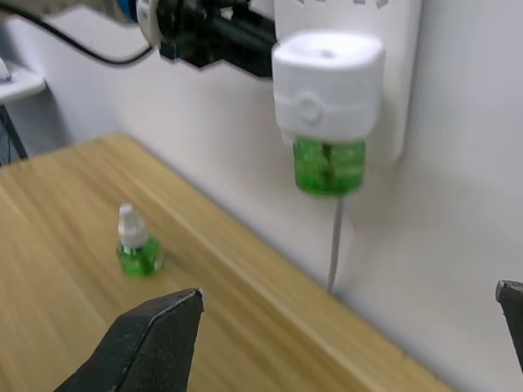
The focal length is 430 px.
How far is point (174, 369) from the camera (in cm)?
8.3
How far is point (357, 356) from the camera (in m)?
0.426
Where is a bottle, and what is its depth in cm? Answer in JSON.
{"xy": [139, 253], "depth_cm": 49.0}
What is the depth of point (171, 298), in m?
0.092
